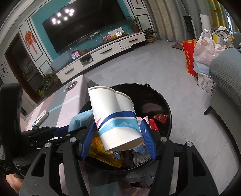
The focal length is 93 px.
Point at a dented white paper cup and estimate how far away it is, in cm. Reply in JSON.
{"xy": [114, 117], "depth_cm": 10.0}
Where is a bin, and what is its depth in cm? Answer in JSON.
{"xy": [167, 105], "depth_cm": 15.9}
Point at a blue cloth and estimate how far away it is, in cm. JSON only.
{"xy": [81, 118], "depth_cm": 14.8}
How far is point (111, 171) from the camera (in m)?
0.109
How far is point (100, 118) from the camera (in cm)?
10.3
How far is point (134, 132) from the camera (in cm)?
9.6
